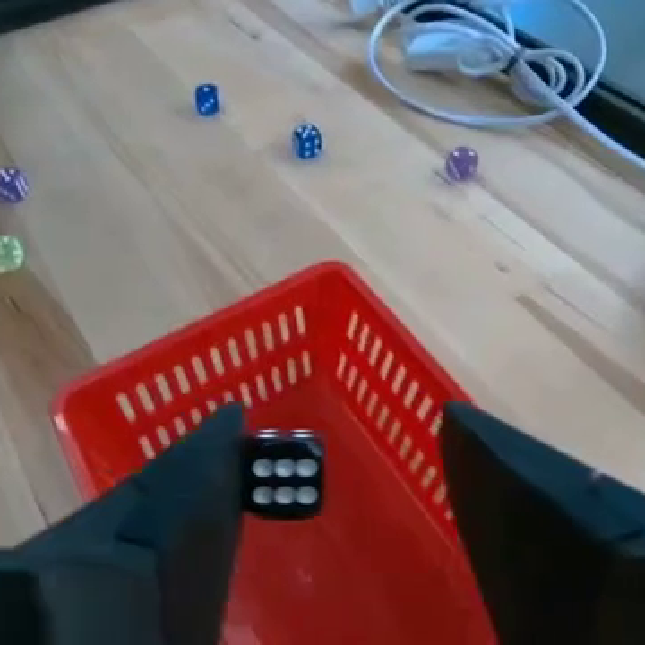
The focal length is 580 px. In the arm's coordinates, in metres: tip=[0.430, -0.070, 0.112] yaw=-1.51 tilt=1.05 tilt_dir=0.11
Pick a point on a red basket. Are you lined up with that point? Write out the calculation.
Red basket: at (353, 576)
Going straight down, the gripper lands at: (351, 589)
Gap right in the picture ≈ 0.000 m
Gap up in the picture ≈ 0.004 m
Picture right, in the arm's axes = (cos(yaw), sin(yaw)) = (cos(-1.51), sin(-1.51)) = (0.061, -0.998)
Picture up, in the arm's axes = (-sin(yaw), cos(yaw)) = (0.998, 0.061)
Move = gap right · picture right + gap up · picture up = 0.000 · (0.061, -0.998) + 0.004 · (0.998, 0.061) = (0.004, 0.000) m
New position = tip + move = (0.430, -0.070) + (0.004, 0.000) = (0.434, -0.070) m
Distance to move = √(0.004² + 0.000²) = 0.004 m
Lined up (within 0.02 m)? 0.004 < 0.02, so yes
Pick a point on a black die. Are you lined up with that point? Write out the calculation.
Black die: at (282, 459)
Going straight down, the gripper lands at: (351, 589)
Gap right in the picture ≈ -0.013 m
Gap up in the picture ≈ -0.011 m, ignoring height (the point only appears above the landing spot because of the viewpoint)
Picture right, in the arm's axes = (cos(yaw), sin(yaw)) = (cos(-1.51), sin(-1.51)) = (0.061, -0.998)
Picture up, in the arm's axes = (-sin(yaw), cos(yaw)) = (0.998, 0.061)
Move = gap right · picture right + gap up · picture up = -0.013 · (0.061, -0.998) + (-0.011) · (0.998, 0.061) = (-0.012, 0.012) m
New position = tip + move = (0.430, -0.070) + (-0.012, 0.012) = (0.418, -0.058) m
Distance to move = √((-0.012)² + 0.012²) = 0.017 m
Lined up (within 0.02 m)? 0.017 < 0.02, so yes
